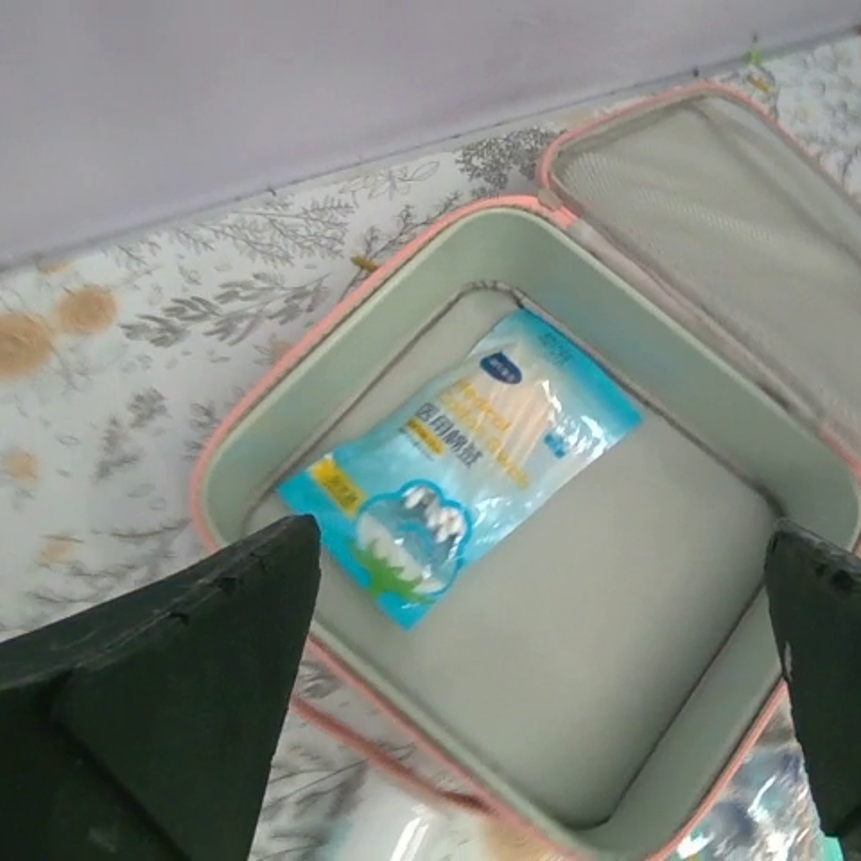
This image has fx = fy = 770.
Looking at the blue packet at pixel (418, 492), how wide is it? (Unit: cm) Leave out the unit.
8.6
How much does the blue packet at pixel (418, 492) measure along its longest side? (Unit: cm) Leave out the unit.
17.4
